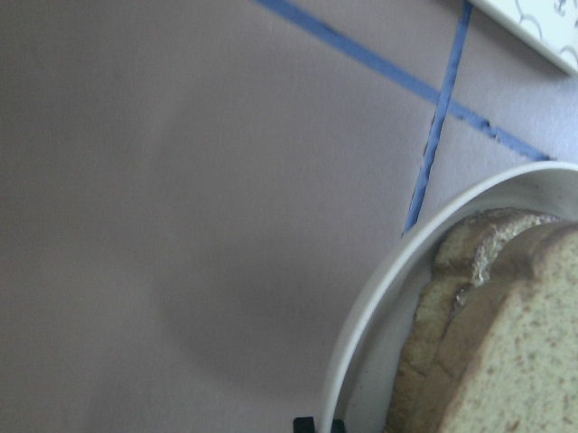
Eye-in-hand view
Under 26 cm from the camera, point (x=407, y=373)?
1. Yes
2. No
-> 1.
What's nearer the camera in this picture, point (x=559, y=306) or point (x=344, y=53)?
1. point (x=559, y=306)
2. point (x=344, y=53)
-> 1.
What's the camera's distance to point (x=169, y=313)?
1. 22.2 cm
2. 45.0 cm
-> 1.
Need the farther of point (x=97, y=222) and point (x=363, y=24) from the camera.
1. point (x=363, y=24)
2. point (x=97, y=222)
-> 1.
What is the distance between the camera and point (x=13, y=74)?
1. 18.1 cm
2. 11.2 cm
-> 1.
